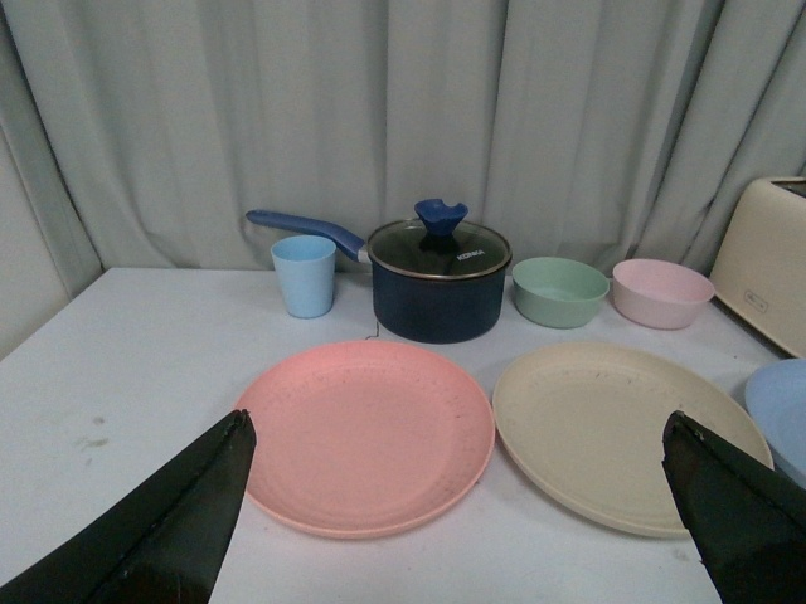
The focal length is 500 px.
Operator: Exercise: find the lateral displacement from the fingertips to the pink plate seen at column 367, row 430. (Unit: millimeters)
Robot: 40 millimeters to the left.
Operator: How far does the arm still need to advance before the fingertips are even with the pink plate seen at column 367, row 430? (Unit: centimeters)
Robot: 26.0 centimeters.
